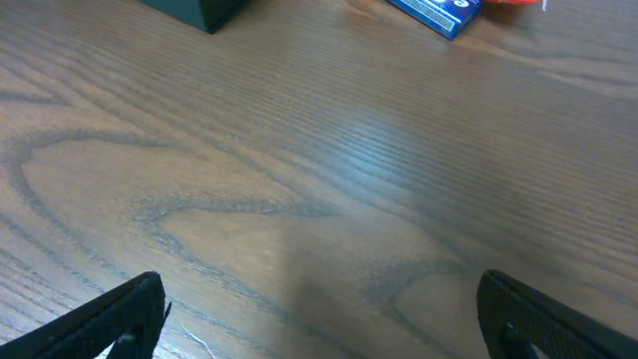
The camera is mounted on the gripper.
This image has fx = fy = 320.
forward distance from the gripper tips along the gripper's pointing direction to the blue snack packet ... 21.6 cm.
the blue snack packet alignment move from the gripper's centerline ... Right 10.2 cm, then up 8.3 cm.
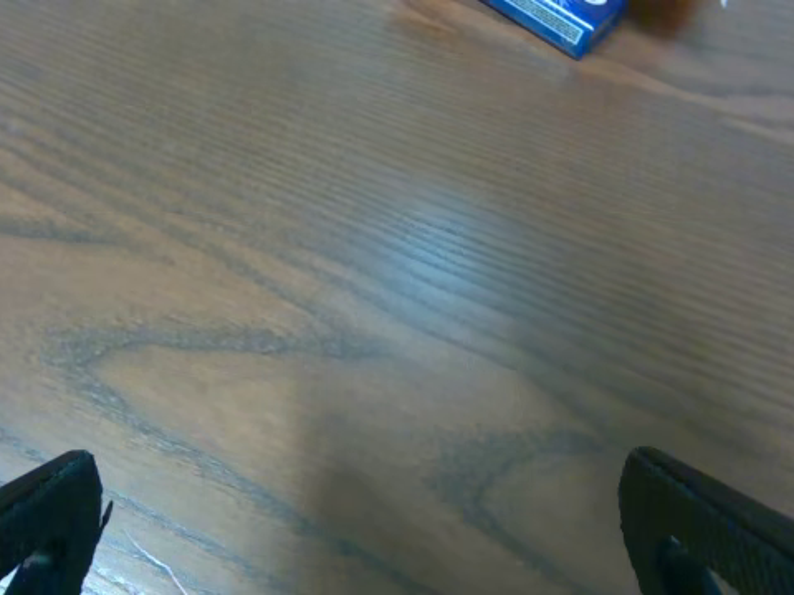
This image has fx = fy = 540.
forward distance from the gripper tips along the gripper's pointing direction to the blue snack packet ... 21.6 cm.
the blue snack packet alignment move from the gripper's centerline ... Right 10.4 cm, then up 8.4 cm.
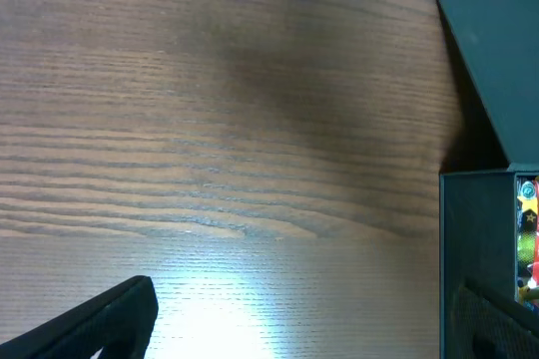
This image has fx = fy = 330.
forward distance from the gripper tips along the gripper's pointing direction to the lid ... 23.0 cm.
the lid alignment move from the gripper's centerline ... Right 20.3 cm, then up 5.6 cm.
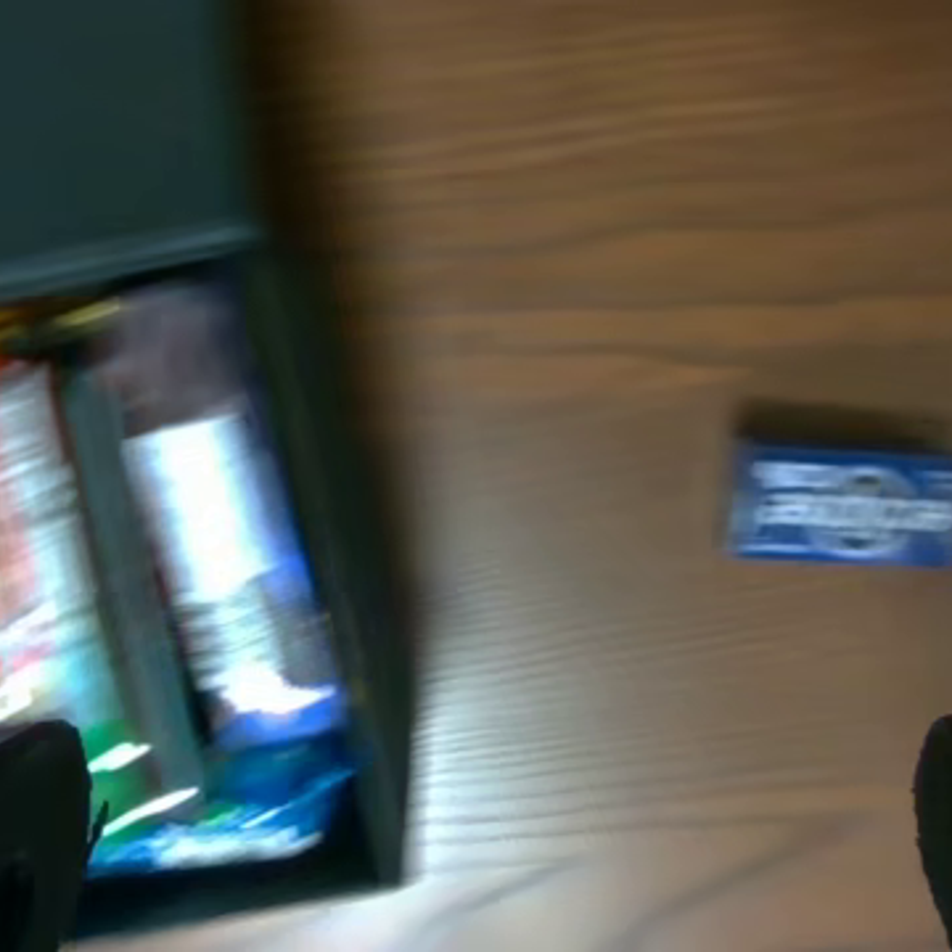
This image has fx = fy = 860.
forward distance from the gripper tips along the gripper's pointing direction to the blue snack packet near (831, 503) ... 17.9 cm.
